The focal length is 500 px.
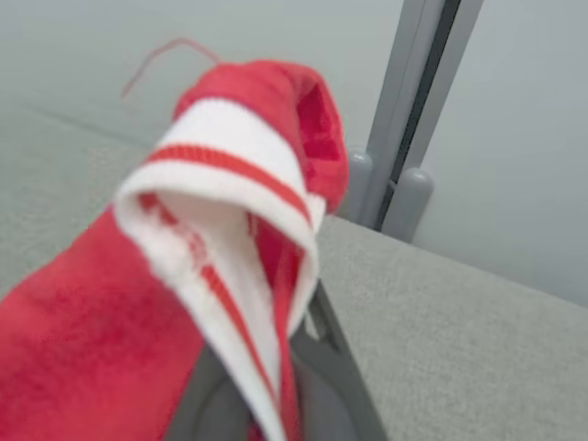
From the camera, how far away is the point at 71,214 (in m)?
0.280

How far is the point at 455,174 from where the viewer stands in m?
0.544

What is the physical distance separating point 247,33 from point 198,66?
8.2cm

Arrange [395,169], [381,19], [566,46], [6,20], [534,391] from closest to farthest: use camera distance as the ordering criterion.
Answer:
[534,391], [566,46], [381,19], [395,169], [6,20]

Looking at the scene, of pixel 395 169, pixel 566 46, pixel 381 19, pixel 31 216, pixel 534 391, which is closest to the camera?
pixel 534 391

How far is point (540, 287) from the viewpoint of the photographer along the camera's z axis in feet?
1.893

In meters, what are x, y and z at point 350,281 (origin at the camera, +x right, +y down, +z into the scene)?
(0.030, 0.033, 0.271)

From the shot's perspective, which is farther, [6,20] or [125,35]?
[6,20]

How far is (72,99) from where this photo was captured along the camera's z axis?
71.1 centimetres

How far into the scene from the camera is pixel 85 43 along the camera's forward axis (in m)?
0.638

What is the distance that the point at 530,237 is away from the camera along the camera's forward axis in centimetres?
55.0

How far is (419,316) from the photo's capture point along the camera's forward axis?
0.848 feet

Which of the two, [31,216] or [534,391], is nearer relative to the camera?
[534,391]

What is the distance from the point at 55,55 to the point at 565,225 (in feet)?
2.171

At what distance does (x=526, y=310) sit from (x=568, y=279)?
328mm

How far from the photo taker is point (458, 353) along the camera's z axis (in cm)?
24.2

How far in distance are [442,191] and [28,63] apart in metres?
0.592

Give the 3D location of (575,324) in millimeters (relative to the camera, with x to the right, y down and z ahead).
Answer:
(158, 58, 280)

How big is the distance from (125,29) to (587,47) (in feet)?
1.596

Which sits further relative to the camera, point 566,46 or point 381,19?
point 381,19

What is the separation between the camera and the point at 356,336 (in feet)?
0.790

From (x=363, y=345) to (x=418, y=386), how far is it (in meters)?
0.030

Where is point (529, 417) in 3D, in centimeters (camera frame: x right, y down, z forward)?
(10.5, 8.8, 22.1)
